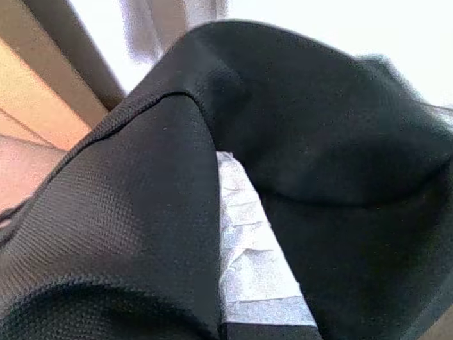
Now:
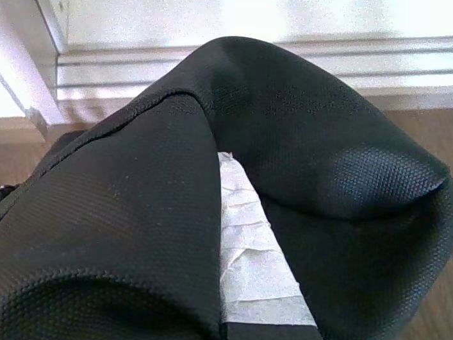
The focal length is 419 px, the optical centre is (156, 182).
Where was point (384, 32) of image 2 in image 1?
out of view
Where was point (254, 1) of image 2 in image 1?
[426, 61]
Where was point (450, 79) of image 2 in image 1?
out of view
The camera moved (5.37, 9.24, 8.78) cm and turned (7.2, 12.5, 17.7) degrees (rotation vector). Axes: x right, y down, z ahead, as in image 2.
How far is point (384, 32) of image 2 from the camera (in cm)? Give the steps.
Same point in image 1: out of view, so can't triangulate
Depth by eye ≈ 68.2 cm
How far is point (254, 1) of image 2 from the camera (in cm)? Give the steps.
Same point in image 1: (426, 61)
Lens distortion: small
Corrected for the turn = (426, 61) rotated by (-7.2, -12.5, -17.7) degrees = (271, 71)
Shift in y = 71 - 1 = 70 px
Pixels from centre = 71 - 182 = -111 px
Depth = (focal length × move down - pixels from centre × move ahead) / shift = (419 × 9.24 - (-111) × 8.78) / 70 = (3871.56 - (-974.58)) / 70 = 4846.14 / 70 = 69.2 cm
